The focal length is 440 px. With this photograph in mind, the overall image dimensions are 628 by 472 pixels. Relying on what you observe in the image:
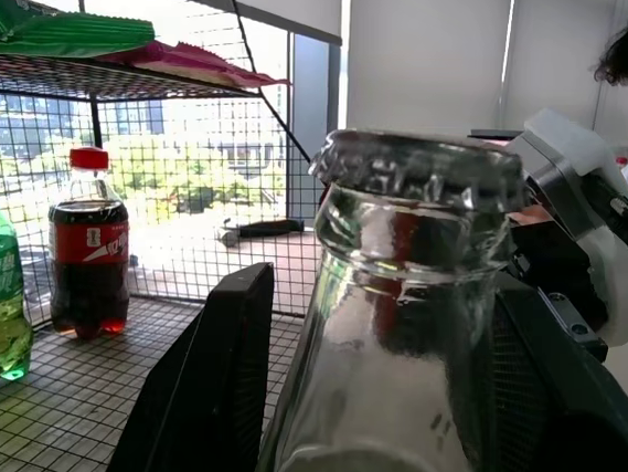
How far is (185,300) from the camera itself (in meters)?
0.454

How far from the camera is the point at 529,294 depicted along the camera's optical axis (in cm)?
7.8

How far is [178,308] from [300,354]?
1.274ft

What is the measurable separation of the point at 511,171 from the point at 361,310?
1.29 inches

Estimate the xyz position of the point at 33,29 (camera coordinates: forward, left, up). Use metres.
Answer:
(0.160, 0.101, 0.075)

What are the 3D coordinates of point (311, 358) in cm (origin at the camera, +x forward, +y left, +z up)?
(7.6, 0.0, -2.1)

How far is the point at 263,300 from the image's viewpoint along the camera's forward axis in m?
0.089

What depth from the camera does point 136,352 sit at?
355mm

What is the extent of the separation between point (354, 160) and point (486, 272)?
0.029 m

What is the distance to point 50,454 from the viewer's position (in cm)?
23.9

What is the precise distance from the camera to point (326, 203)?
7.7 centimetres

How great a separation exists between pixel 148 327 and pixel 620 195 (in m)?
0.373

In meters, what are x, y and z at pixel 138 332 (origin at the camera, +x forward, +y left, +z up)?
(0.392, 0.158, -0.087)

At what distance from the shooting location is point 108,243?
0.360m

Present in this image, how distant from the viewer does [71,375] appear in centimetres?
31.9

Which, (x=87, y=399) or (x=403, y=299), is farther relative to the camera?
(x=87, y=399)

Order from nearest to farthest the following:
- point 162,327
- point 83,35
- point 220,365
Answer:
1. point 220,365
2. point 83,35
3. point 162,327

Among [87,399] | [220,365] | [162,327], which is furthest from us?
[162,327]

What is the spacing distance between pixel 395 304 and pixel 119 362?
1.068ft

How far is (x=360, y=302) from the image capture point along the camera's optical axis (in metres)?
0.074

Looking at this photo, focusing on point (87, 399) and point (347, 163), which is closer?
point (347, 163)

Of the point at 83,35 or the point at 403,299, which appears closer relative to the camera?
the point at 403,299

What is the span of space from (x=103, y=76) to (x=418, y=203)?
0.966ft
